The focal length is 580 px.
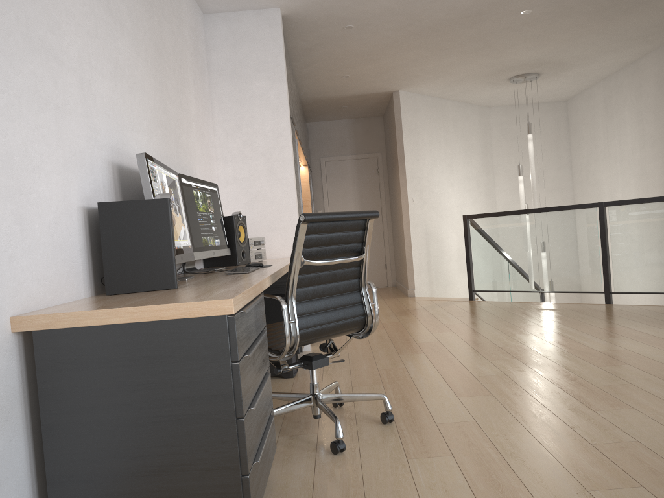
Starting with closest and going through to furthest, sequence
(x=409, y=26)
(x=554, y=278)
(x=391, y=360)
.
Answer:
(x=391, y=360) < (x=409, y=26) < (x=554, y=278)

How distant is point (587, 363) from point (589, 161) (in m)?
5.79

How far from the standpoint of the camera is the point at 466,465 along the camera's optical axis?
7.01ft

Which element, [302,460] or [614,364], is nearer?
[302,460]

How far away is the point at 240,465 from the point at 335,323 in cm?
108

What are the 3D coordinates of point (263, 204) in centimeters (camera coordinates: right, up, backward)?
(-54, 35, -452)

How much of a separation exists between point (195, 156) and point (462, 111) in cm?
566

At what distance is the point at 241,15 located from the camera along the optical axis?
449cm

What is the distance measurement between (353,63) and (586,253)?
3100mm

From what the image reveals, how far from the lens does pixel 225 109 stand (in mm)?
4511

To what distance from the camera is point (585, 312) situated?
17.3ft

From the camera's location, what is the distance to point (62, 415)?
153 cm

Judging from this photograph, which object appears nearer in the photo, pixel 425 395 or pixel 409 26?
pixel 425 395

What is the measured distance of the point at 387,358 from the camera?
4.03 meters

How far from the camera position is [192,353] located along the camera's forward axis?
1.53m

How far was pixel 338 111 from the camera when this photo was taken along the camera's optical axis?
27.6 ft

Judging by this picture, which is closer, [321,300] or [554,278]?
[321,300]

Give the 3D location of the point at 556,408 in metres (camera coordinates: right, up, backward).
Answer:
(1.05, -0.75, -2.69)

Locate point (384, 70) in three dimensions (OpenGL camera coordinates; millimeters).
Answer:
(596, 2013, -6480)

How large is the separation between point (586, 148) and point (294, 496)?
7923mm

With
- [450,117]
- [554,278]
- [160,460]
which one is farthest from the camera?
[450,117]

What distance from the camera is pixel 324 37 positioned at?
5.26 m

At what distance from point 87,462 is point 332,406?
164cm
